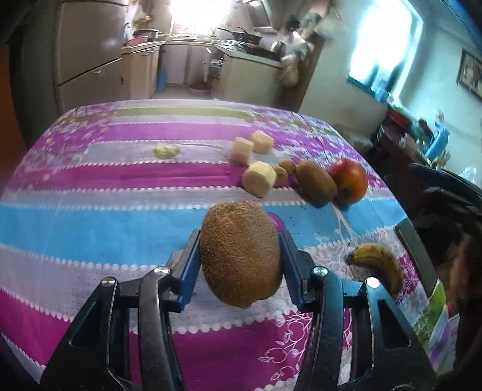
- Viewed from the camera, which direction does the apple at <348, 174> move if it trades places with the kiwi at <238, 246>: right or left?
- Left.
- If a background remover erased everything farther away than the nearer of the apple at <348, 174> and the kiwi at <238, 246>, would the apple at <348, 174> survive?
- No.
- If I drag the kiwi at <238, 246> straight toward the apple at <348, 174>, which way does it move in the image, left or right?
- Right.
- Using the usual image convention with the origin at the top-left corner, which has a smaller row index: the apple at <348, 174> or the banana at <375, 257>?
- The apple.
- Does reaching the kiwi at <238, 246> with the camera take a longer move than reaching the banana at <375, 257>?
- No.
